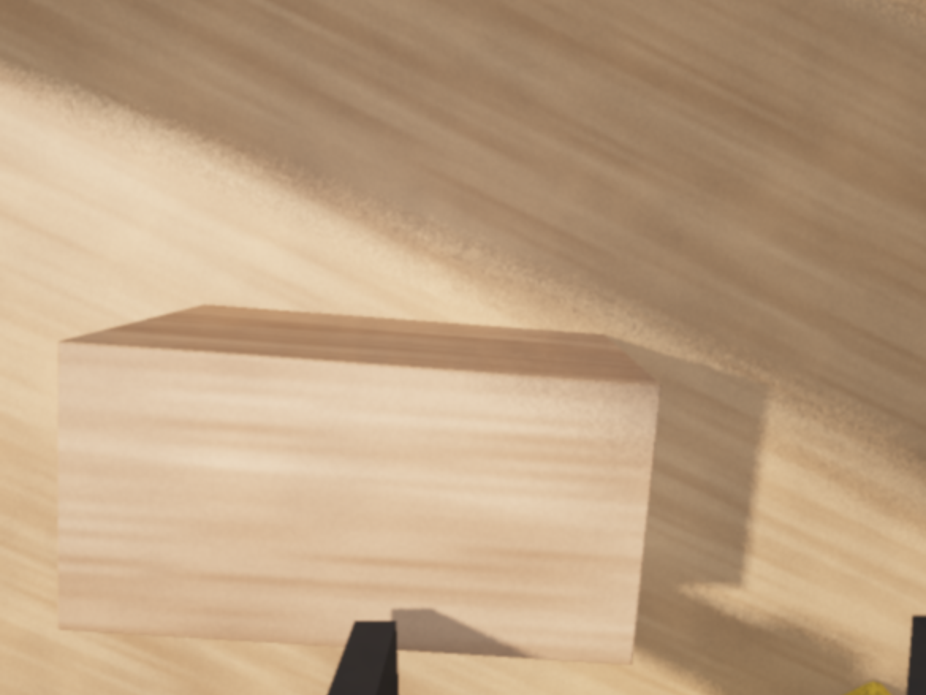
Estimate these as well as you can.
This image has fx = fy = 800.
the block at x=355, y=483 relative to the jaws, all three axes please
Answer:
0.048 m left, then 0.028 m up, then 0.007 m forward.
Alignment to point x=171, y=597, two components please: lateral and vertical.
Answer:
0.078 m left, then 0.009 m up.
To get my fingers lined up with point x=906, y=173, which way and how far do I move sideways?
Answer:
0.072 m right.
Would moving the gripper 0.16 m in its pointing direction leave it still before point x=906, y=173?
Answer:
No.
